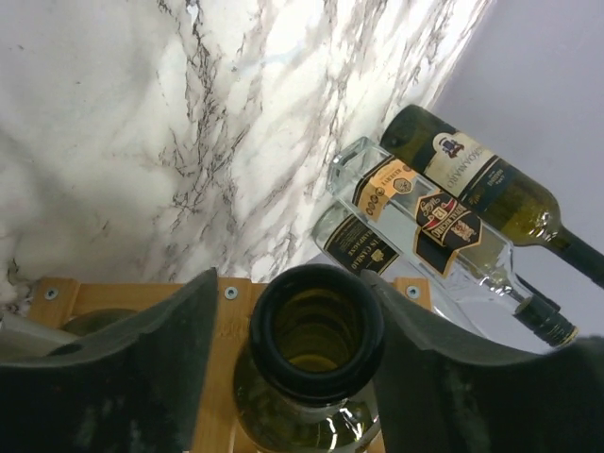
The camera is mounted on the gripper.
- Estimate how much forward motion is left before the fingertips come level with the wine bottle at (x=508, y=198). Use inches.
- 8 inches
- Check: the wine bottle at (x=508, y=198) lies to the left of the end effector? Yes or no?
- no
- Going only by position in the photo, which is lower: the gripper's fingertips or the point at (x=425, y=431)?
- the point at (x=425, y=431)
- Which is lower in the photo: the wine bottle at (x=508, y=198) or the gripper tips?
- the gripper tips
